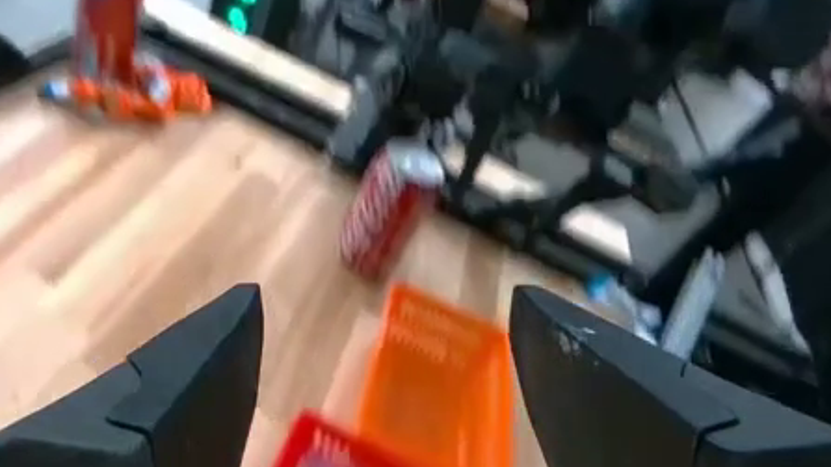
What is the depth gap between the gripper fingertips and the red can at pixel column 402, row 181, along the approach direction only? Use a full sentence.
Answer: Looking down the gripper's axis, the fingertips are behind the red can at pixel column 402, row 181 by 404 millimetres.
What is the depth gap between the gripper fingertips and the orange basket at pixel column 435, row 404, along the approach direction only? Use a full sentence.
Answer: Looking down the gripper's axis, the fingertips are behind the orange basket at pixel column 435, row 404 by 321 millimetres.
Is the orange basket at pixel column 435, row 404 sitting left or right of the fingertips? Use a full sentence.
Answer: Relative to the gripper, the orange basket at pixel column 435, row 404 is on the right.
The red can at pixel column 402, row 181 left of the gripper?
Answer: Nope.
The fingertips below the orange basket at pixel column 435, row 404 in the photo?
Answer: Nope.
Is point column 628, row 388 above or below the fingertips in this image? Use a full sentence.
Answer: In the image, point column 628, row 388 is below the fingertips.
